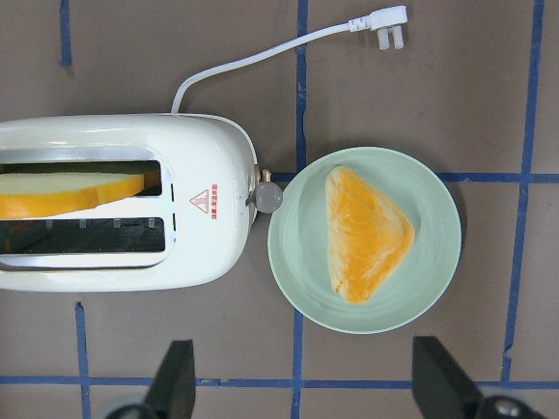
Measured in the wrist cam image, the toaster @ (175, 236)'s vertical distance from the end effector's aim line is 0.8 centimetres up.
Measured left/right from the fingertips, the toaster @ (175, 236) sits 8.0 centimetres to the left.
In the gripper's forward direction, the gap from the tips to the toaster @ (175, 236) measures 16.7 centimetres.
